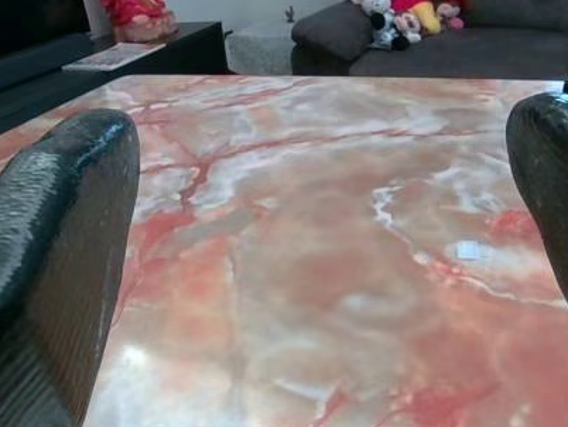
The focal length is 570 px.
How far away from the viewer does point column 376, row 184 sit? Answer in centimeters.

48.4 cm.

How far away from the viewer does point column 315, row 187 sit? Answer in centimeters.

49.2 cm.

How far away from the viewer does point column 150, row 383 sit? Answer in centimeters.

31.4 cm.

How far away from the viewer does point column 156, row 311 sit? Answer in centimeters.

36.8 cm.

